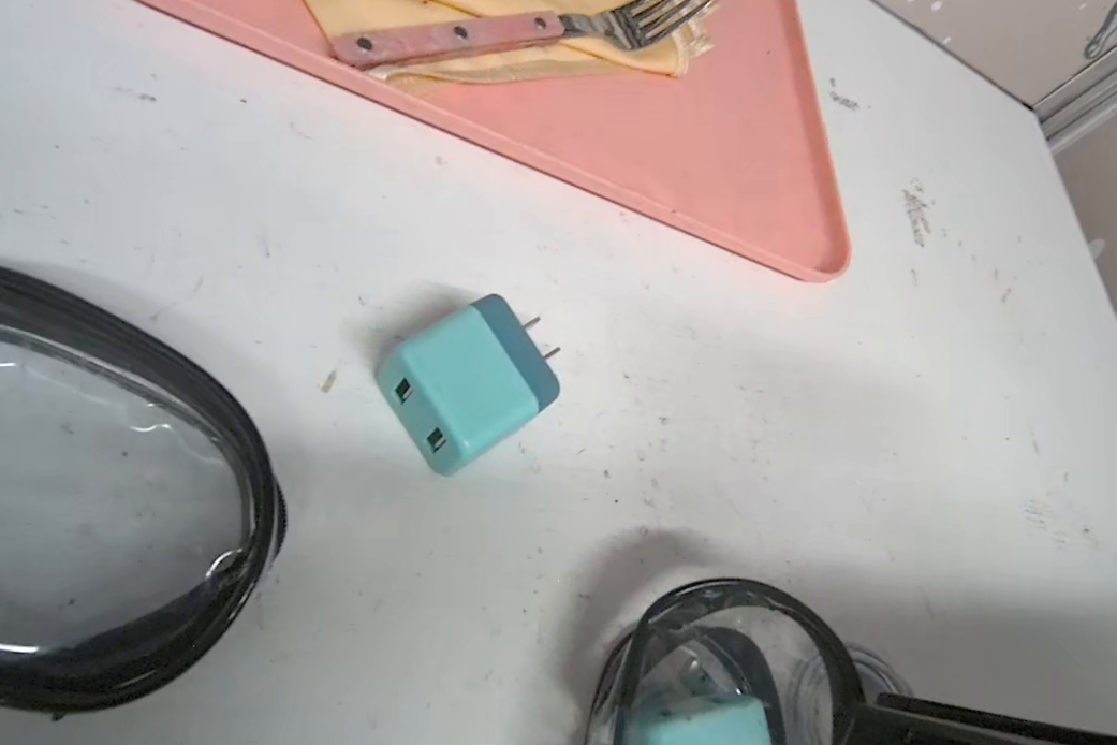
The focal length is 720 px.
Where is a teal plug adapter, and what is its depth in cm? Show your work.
Location: (467, 379)
Edges: (404, 423), (531, 339)
Span in pixels = sqrt((531 - 404)^2 + (423 - 339)^2) = 152 px
Physical span: about 4.9 cm
Depth = focal length * physical span / span in pixels = 720 * 4.9 / 152 = 23.2 cm
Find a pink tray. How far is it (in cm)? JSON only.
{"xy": [703, 146], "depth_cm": 38.7}
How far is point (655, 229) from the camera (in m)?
0.35
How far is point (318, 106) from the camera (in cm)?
26.8
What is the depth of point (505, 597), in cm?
23.6
